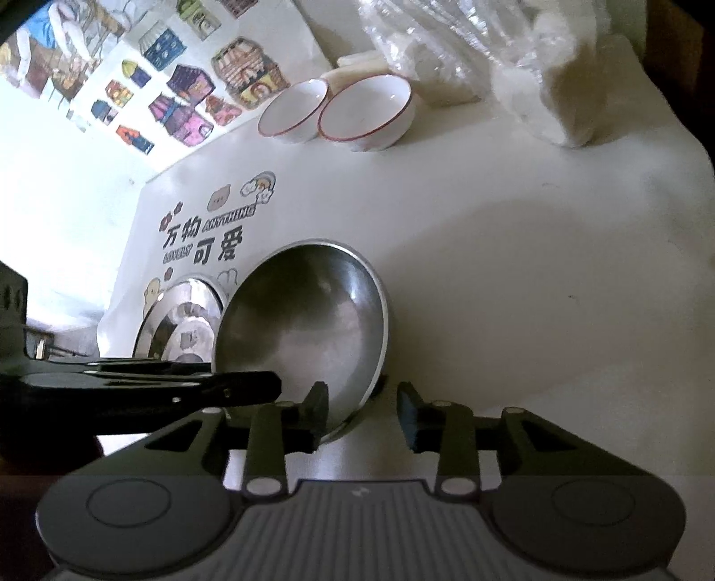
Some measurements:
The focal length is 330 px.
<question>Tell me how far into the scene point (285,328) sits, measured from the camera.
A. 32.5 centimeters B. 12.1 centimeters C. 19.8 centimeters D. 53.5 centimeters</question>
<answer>C. 19.8 centimeters</answer>
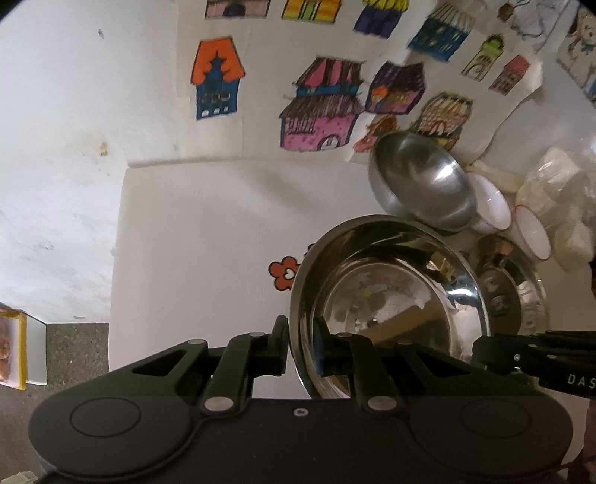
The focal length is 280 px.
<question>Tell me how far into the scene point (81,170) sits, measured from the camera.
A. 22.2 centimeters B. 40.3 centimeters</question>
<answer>A. 22.2 centimeters</answer>
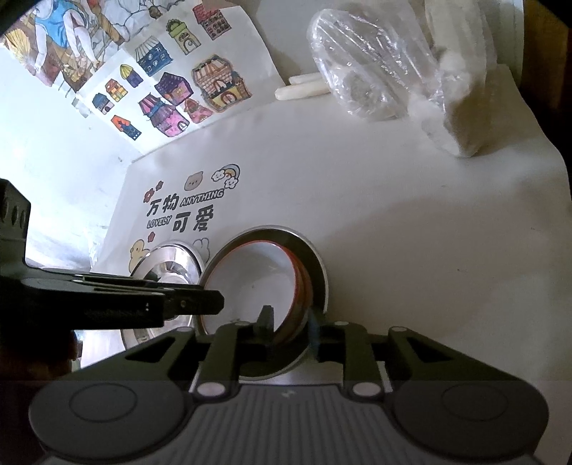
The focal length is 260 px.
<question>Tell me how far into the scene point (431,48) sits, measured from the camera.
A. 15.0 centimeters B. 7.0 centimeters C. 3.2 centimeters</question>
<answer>A. 15.0 centimeters</answer>
